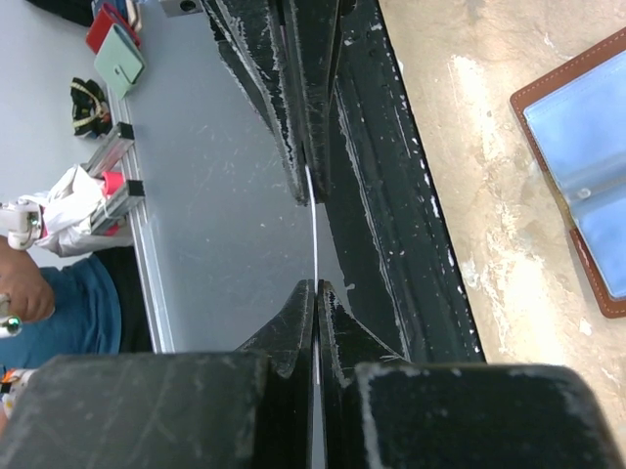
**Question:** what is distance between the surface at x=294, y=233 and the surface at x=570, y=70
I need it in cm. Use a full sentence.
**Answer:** The distance from the surface at x=294, y=233 to the surface at x=570, y=70 is 27.5 centimetres.

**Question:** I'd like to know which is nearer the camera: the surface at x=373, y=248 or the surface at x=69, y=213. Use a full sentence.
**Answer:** Of the surface at x=373, y=248 and the surface at x=69, y=213, the lower depth value goes to the surface at x=373, y=248.

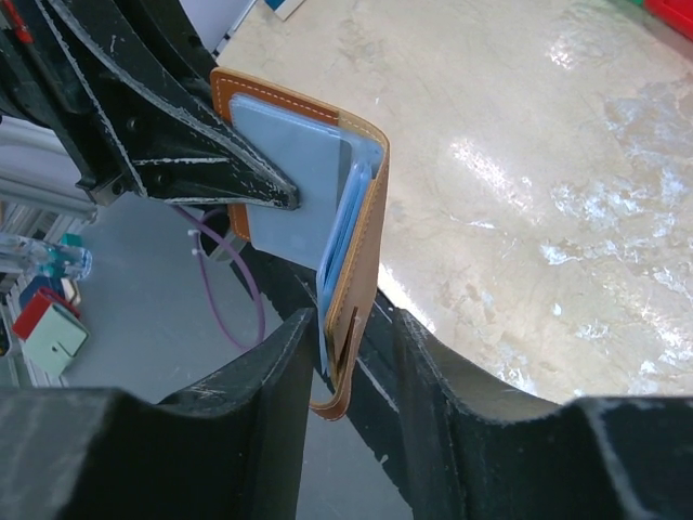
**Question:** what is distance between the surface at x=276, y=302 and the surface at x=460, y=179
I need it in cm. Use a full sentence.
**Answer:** The distance from the surface at x=276, y=302 to the surface at x=460, y=179 is 24.8 centimetres.

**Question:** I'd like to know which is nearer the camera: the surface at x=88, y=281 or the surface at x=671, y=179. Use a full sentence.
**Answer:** Of the surface at x=88, y=281 and the surface at x=671, y=179, the lower depth value goes to the surface at x=671, y=179.

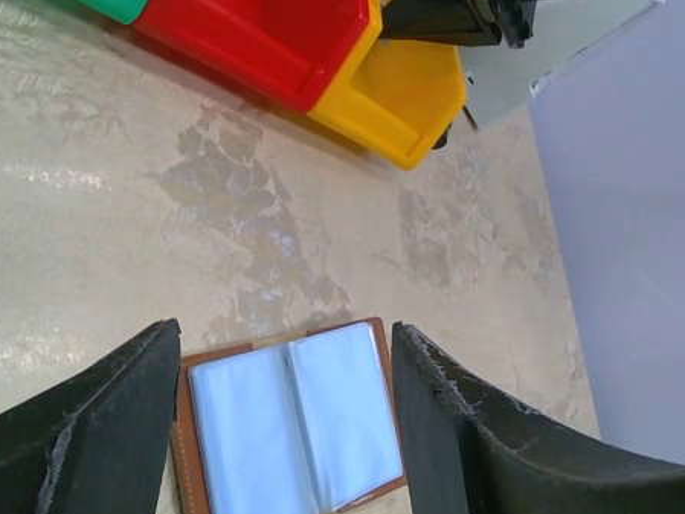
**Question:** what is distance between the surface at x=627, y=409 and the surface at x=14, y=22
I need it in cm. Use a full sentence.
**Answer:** The distance from the surface at x=627, y=409 to the surface at x=14, y=22 is 76.6 centimetres.

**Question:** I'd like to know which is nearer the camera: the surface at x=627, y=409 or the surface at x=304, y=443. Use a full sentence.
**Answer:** Of the surface at x=627, y=409 and the surface at x=304, y=443, the lower depth value goes to the surface at x=304, y=443.

